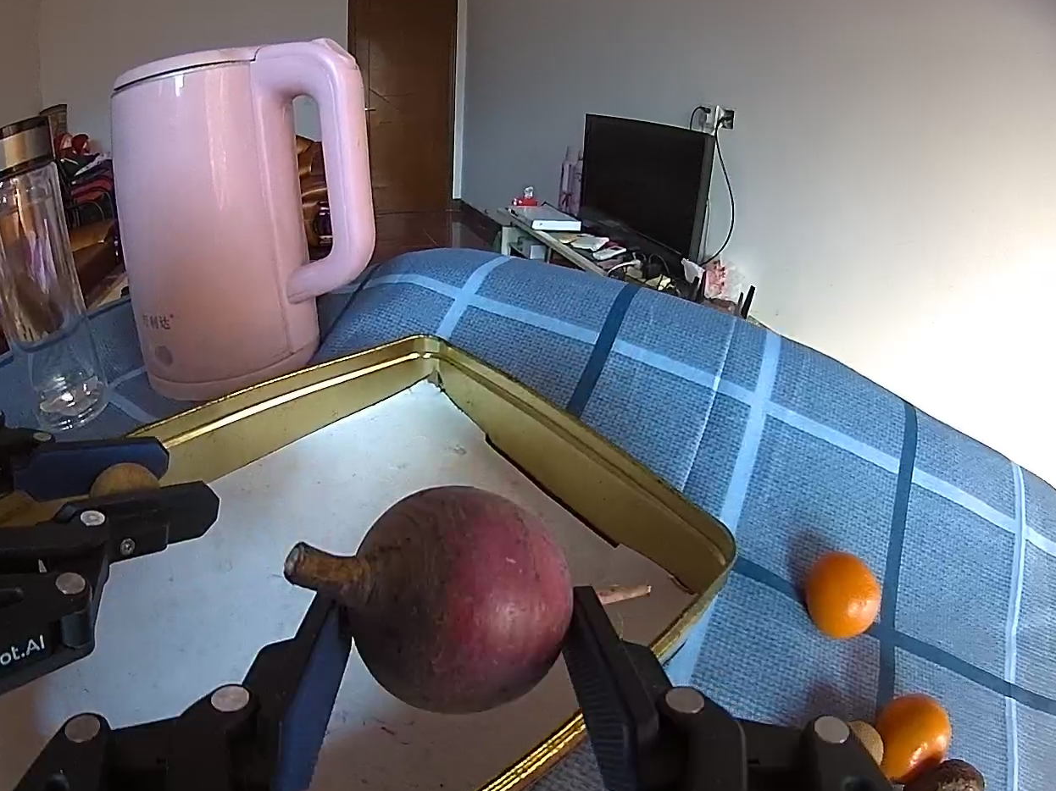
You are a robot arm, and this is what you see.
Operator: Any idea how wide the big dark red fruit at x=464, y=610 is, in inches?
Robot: about 1.7 inches
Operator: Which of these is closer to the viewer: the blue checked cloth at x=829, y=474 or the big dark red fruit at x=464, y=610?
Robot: the big dark red fruit
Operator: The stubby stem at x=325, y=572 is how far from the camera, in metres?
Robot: about 0.092 metres
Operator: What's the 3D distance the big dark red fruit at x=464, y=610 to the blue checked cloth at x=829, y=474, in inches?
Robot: about 9.9 inches
